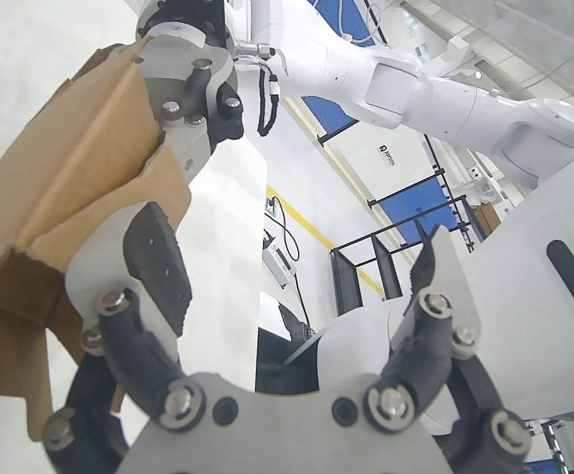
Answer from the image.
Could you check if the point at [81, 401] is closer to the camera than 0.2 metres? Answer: yes
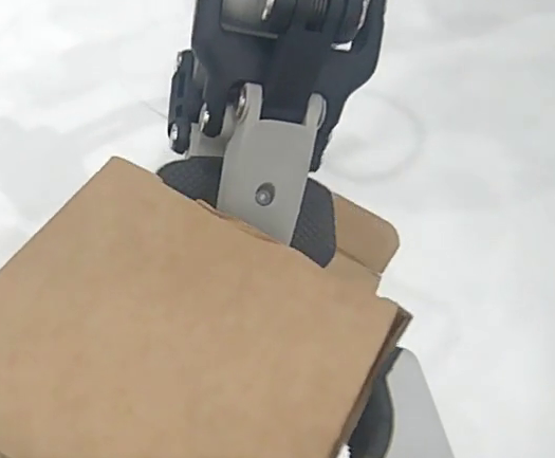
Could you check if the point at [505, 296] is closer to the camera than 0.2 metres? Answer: no
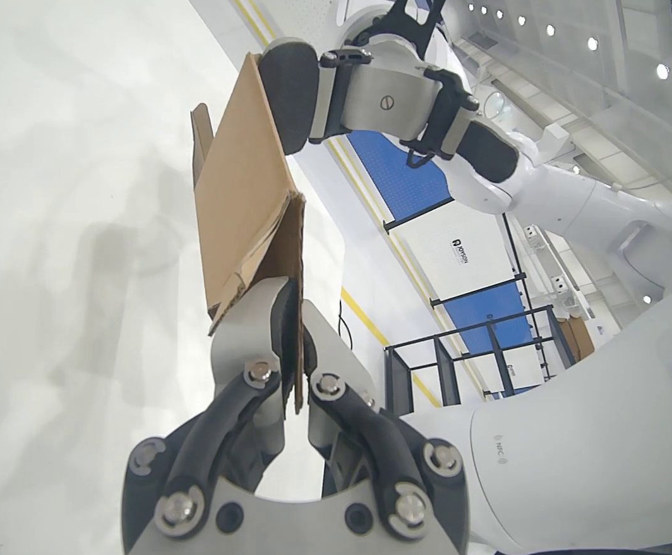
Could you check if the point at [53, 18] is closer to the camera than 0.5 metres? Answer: yes
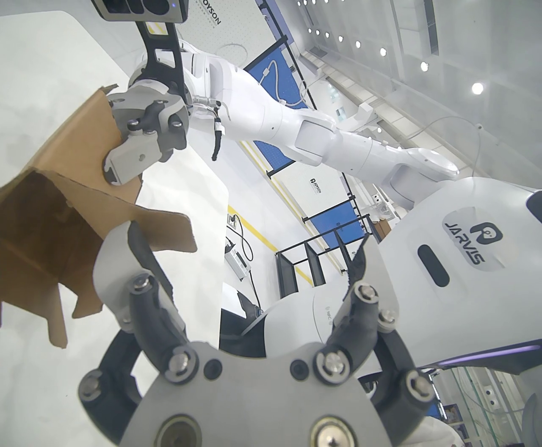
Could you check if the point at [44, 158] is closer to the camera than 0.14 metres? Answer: yes
